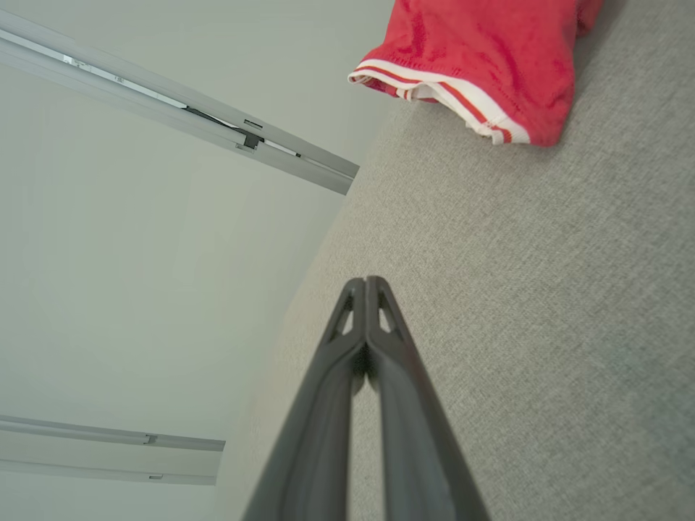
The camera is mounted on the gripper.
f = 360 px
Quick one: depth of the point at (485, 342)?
Approx. 17.4 cm
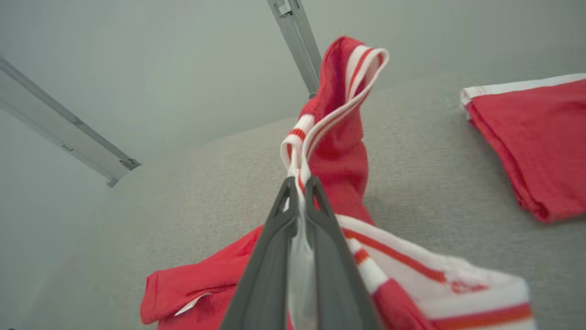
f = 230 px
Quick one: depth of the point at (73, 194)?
Approx. 88.7 cm
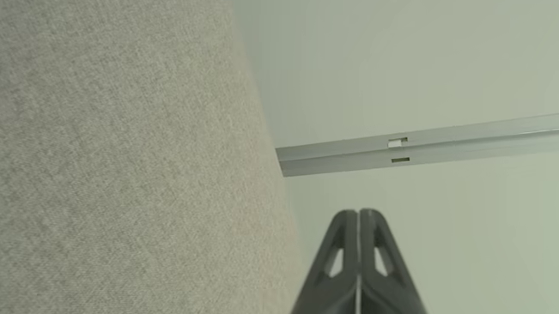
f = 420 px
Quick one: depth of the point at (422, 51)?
Approx. 68.2 cm
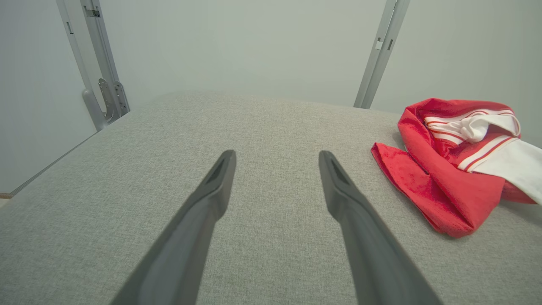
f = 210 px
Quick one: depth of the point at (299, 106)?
Approx. 46.2 cm
